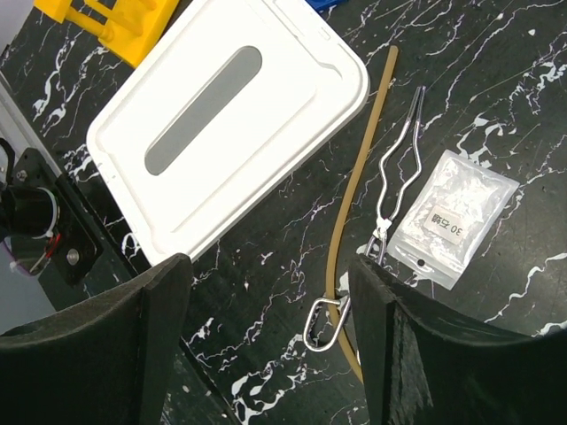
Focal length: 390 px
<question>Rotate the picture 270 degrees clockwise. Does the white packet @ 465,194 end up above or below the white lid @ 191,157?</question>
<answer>above</answer>
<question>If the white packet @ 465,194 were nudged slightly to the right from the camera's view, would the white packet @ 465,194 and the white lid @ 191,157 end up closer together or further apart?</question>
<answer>further apart</answer>
